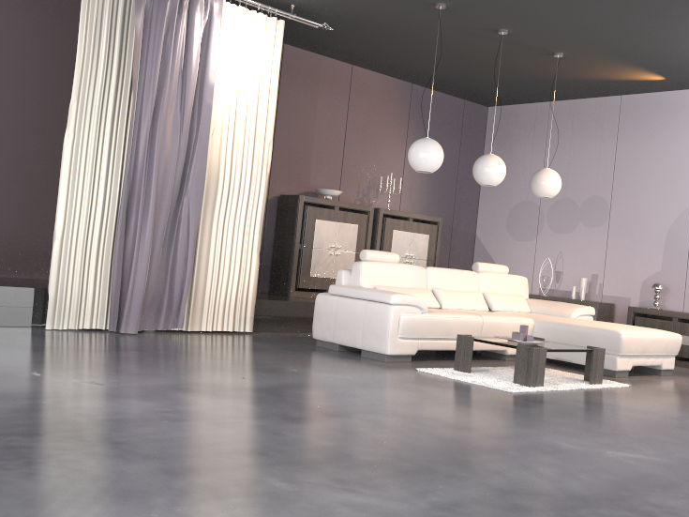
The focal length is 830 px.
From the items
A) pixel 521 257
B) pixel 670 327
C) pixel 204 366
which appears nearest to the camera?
pixel 204 366

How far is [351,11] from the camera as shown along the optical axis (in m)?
7.53

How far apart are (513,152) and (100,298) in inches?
244

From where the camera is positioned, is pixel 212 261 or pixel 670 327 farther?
pixel 670 327

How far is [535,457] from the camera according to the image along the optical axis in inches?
140

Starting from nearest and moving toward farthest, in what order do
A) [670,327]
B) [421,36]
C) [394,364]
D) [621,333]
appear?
[394,364], [621,333], [421,36], [670,327]

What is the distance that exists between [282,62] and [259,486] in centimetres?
687

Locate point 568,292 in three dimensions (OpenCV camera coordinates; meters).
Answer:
(2.72, 0.41, 10.07)

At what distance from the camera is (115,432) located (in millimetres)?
3257

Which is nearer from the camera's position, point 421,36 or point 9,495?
point 9,495

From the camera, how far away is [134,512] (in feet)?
7.65

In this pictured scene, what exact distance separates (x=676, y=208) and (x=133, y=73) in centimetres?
600

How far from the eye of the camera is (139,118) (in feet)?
21.4

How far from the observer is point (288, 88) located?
29.6ft

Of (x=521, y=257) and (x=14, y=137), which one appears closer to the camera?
(x=14, y=137)

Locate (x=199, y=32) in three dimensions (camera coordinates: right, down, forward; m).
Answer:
(-1.19, -1.85, 6.77)

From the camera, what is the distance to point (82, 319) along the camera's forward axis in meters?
6.45

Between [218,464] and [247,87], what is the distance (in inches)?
194

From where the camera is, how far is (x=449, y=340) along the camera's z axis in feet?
22.3

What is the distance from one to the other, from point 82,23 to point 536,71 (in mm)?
4922

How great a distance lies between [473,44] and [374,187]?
2.35 metres

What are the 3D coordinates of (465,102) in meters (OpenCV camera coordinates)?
(1.60, -2.06, 10.92)

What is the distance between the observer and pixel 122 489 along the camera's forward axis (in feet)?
8.31
